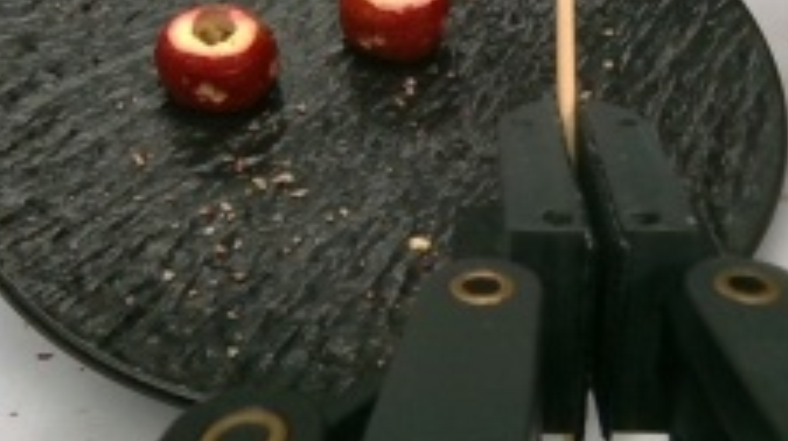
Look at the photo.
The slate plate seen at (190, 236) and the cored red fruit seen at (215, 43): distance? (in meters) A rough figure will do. ~0.06 m
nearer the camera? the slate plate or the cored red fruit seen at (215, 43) the slate plate
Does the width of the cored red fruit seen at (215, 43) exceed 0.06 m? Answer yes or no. no
